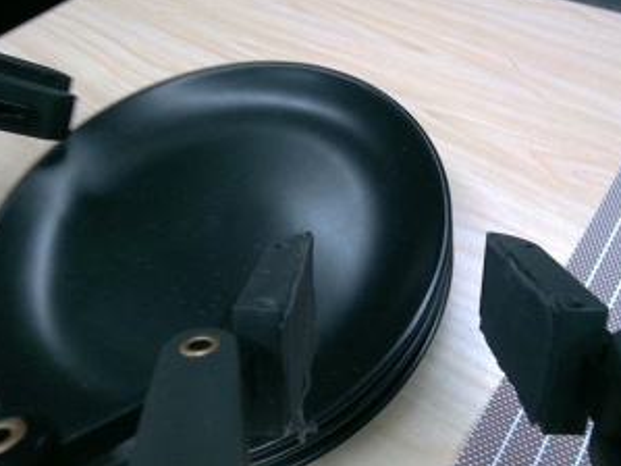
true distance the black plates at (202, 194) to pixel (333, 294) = 9.8 cm
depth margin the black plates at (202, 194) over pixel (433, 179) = 4.9 cm
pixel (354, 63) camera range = 33.1 cm
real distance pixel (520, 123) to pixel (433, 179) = 10.4 cm
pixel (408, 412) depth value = 18.6 cm
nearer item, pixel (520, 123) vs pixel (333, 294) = pixel (333, 294)
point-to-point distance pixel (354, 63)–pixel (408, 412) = 24.8 cm
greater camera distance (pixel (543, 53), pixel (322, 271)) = pixel (543, 53)
